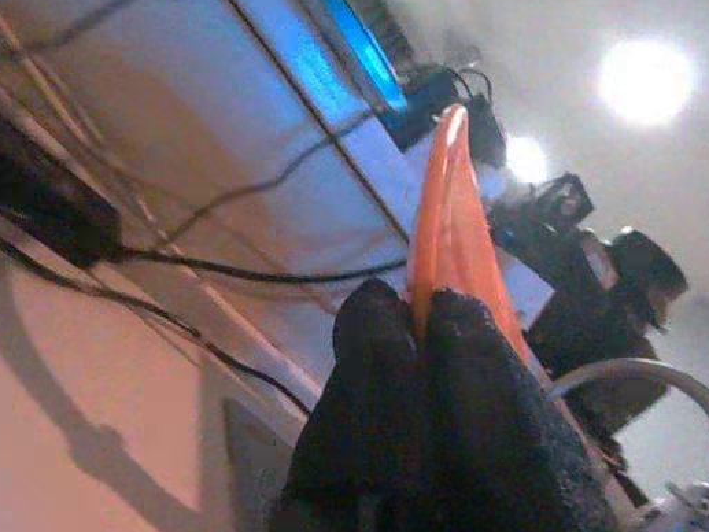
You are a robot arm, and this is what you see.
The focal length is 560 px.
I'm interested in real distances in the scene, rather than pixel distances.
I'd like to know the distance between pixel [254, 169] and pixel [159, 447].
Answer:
The distance is about 8.5 inches.
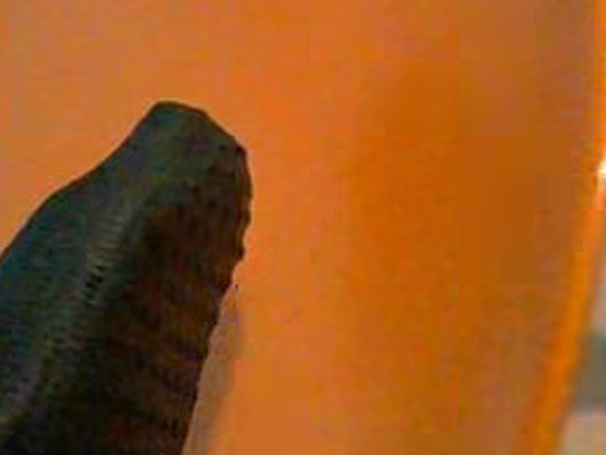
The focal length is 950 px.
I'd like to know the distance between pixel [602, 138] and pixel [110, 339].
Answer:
The distance is about 1.8 inches.
